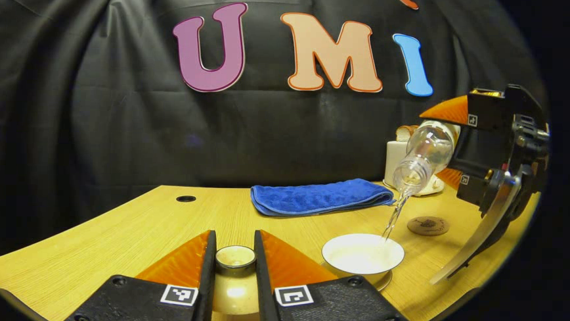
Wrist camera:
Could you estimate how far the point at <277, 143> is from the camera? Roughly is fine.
66 centimetres.
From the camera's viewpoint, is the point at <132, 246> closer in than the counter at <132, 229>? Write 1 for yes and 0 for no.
1
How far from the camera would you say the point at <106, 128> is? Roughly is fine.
47 centimetres.
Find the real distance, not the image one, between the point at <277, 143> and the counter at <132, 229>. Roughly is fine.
49 centimetres.
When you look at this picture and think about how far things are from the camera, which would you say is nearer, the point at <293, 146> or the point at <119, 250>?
The point at <119, 250>.
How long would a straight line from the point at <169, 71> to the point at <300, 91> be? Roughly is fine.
44 centimetres.
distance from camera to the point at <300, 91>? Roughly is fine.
62 centimetres.
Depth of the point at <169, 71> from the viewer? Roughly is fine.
55 centimetres.
